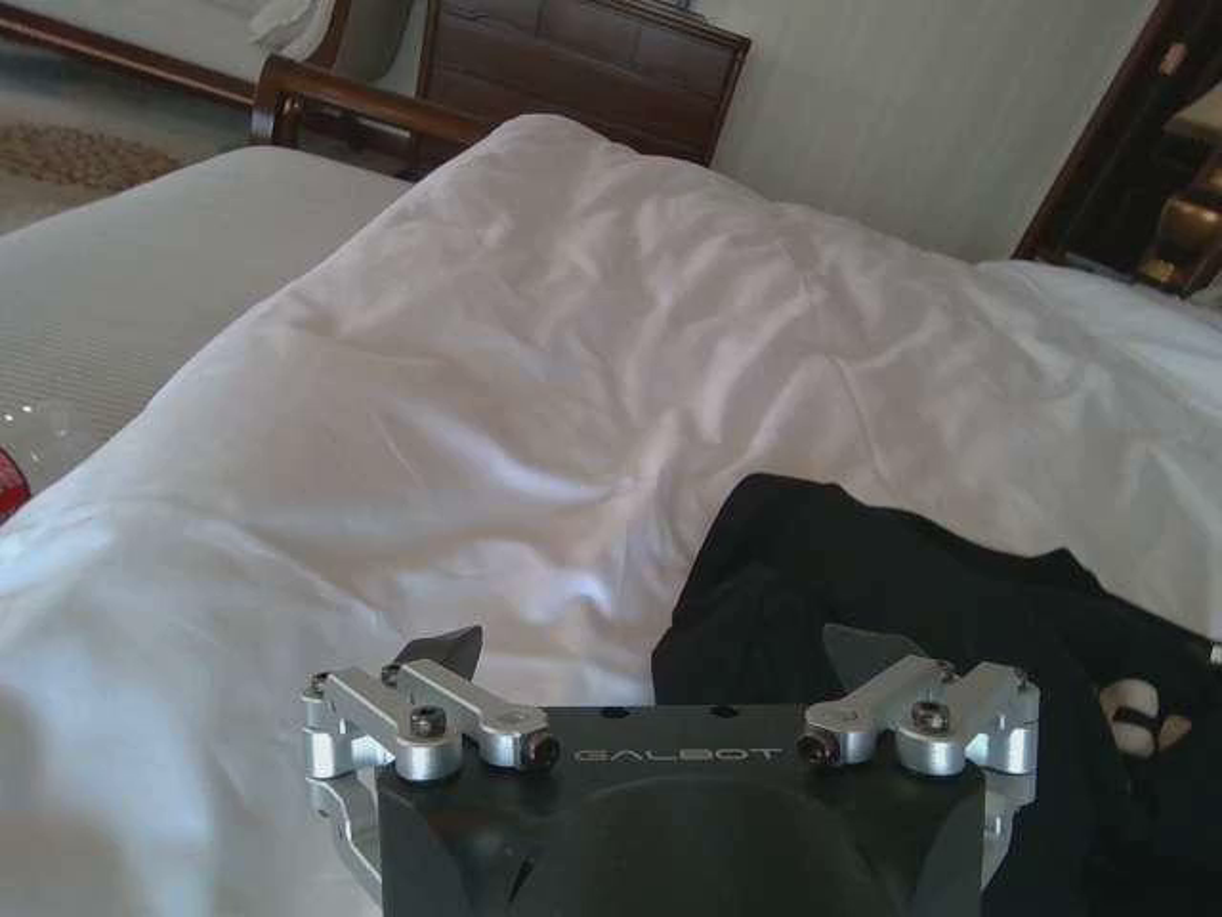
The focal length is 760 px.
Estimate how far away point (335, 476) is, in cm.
35.1
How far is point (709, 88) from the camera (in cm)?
273.5
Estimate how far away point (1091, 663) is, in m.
0.37
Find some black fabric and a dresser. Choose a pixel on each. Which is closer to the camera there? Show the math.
Black fabric: at (799, 558), depth ≈ 39.3 cm
Dresser: at (642, 71), depth ≈ 271.0 cm
Comparison: 39.3 < 271.0
Closer: black fabric
